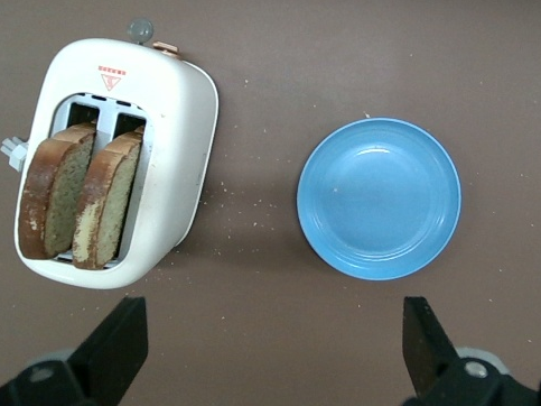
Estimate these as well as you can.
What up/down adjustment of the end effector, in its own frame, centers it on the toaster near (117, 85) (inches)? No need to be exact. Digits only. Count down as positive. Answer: -4
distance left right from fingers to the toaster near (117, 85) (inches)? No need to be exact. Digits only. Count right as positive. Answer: -6
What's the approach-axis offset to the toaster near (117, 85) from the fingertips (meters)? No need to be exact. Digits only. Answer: 0.22
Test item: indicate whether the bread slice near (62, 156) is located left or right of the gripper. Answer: left
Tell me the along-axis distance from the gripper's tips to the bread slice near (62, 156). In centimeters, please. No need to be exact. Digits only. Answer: 16
